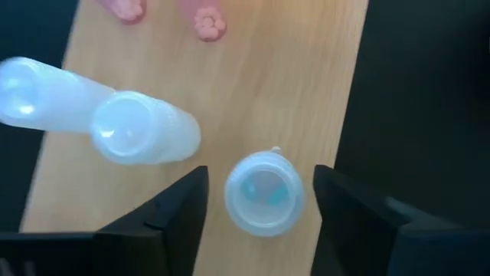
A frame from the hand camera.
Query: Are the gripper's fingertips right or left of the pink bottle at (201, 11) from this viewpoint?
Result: Right
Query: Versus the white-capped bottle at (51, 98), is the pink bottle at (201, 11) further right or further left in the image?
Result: Right
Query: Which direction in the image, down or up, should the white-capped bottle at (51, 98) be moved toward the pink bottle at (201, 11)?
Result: Up
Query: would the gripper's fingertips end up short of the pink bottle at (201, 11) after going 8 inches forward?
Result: No
